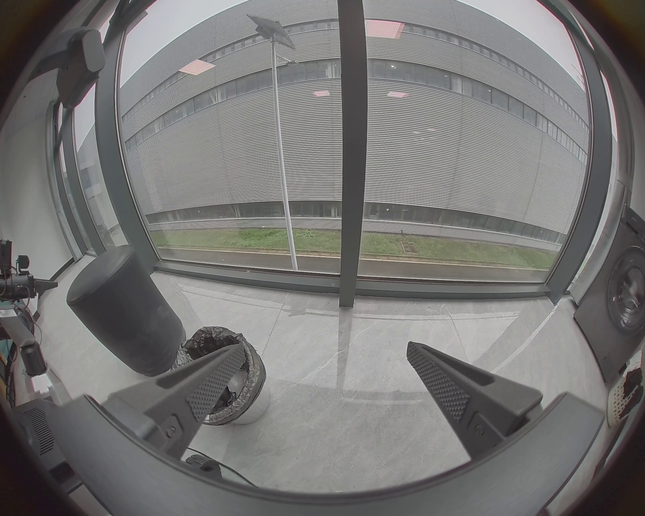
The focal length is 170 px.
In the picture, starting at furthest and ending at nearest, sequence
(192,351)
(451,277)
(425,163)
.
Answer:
(451,277) > (425,163) > (192,351)

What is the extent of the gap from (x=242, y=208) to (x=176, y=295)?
679 millimetres

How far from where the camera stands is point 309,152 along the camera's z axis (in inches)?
23.46

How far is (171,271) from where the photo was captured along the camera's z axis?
101.7 centimetres

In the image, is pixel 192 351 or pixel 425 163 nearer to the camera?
pixel 192 351

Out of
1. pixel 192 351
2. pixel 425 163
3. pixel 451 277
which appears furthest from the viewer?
pixel 451 277

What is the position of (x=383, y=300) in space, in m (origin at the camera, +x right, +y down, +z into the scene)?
(0.293, 0.201, 0.796)

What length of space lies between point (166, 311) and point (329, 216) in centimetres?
78.3

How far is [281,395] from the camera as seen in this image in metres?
0.472

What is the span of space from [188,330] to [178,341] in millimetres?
109

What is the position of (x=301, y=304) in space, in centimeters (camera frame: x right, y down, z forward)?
(-9.6, 21.4, 80.6)

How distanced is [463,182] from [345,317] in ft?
2.463

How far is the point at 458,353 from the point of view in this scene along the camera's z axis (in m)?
0.527

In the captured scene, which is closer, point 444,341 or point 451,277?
point 444,341

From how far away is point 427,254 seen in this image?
0.751 m

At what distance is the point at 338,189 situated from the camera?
66.3 cm

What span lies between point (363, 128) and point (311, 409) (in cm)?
82.2

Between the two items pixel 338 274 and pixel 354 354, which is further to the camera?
pixel 338 274

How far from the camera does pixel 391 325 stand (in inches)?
26.85

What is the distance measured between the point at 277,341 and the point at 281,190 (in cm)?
61.8

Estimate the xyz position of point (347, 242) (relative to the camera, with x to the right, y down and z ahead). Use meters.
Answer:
(0.088, -0.056, 0.591)

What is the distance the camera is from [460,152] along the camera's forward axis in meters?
0.483

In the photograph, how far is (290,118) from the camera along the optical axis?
0.529 meters
